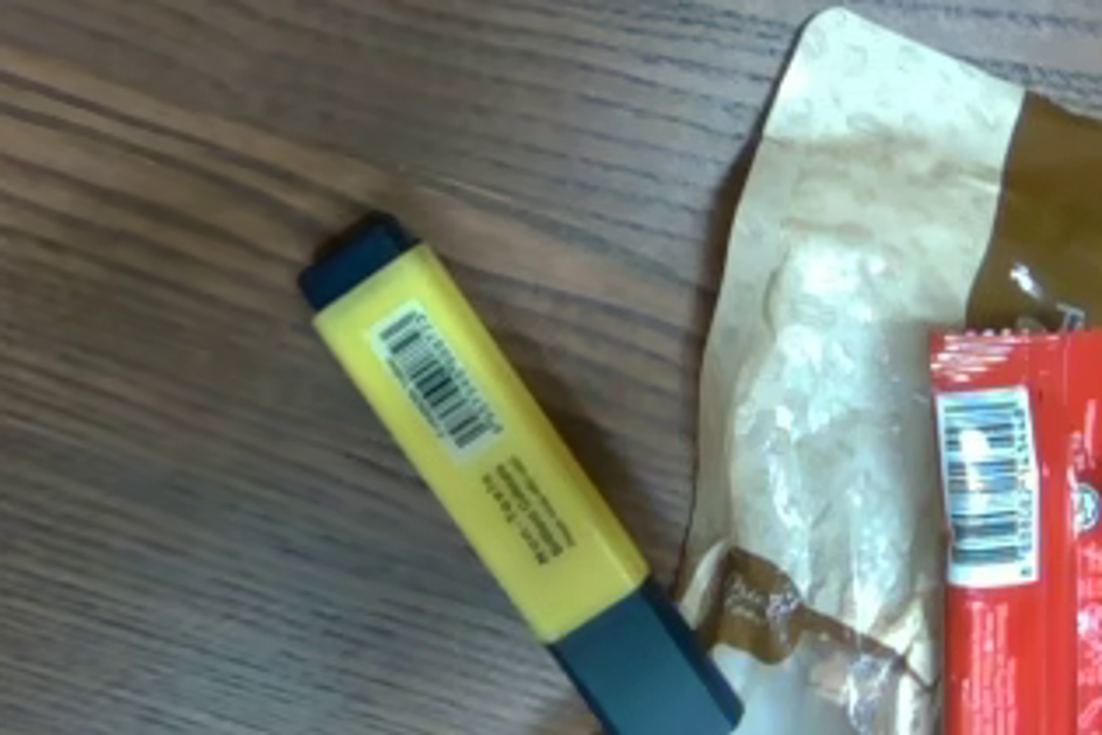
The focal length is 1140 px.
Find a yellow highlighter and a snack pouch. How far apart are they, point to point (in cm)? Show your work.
Yellow highlighter: pixel (407, 337), depth ~ 20.4 cm
Snack pouch: pixel (953, 208), depth ~ 20.2 cm
Difference across the image ~ 10.0 cm
Depth difference = 20.4 - 20.2 = 0.2 cm
Distance = sqrt(difference across the image**2 + depth difference**2) = sqrt(10.0**2 + 0.2**2) = 10.0 cm
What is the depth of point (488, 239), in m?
0.217
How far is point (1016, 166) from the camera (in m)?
0.209
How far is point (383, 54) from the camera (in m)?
0.210
